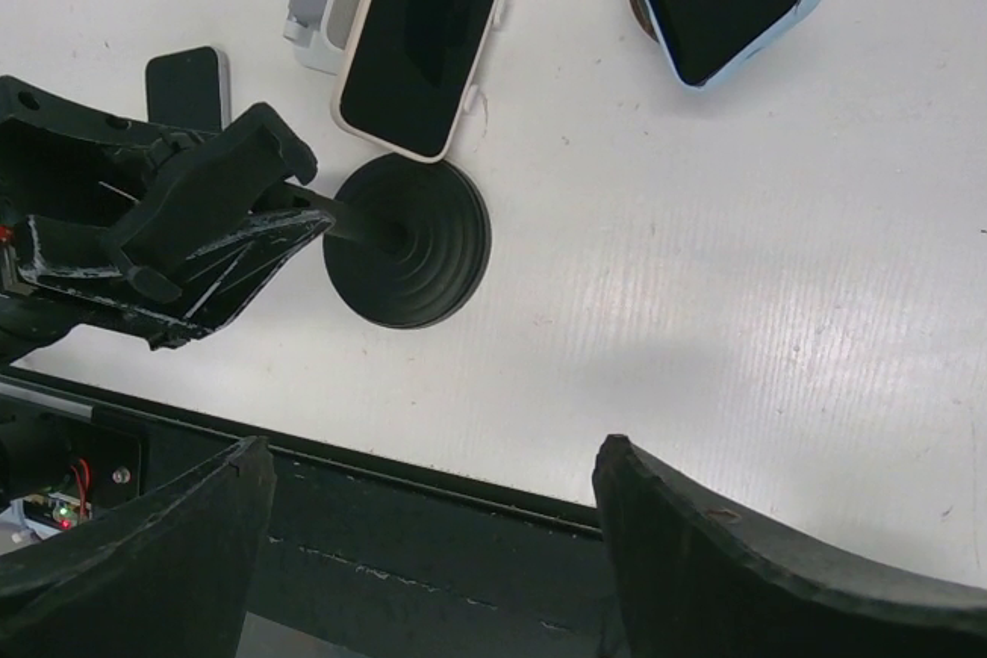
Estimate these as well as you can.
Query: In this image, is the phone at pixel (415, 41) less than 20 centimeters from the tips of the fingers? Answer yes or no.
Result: no
